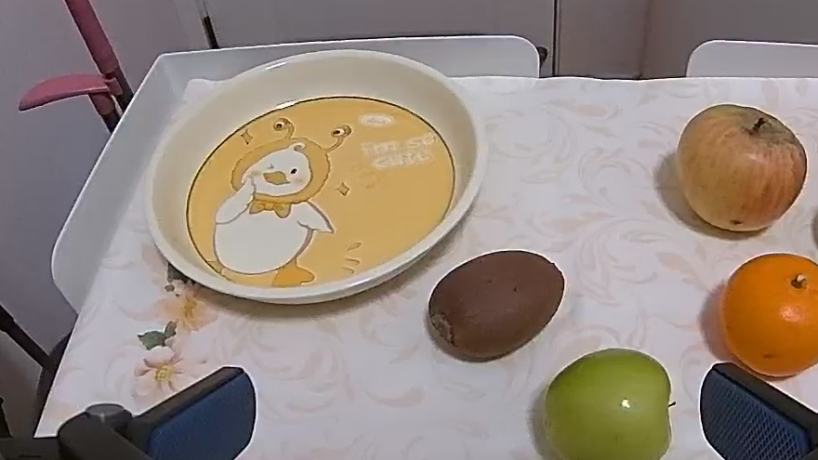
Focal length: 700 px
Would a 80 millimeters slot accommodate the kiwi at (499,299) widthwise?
yes
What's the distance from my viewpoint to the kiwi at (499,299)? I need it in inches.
approx. 12.7 inches
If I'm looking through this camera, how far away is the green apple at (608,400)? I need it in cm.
approx. 26.9 centimeters
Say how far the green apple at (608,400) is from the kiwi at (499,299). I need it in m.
approx. 0.076 meters
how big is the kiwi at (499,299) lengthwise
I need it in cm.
approx. 6.9 centimeters
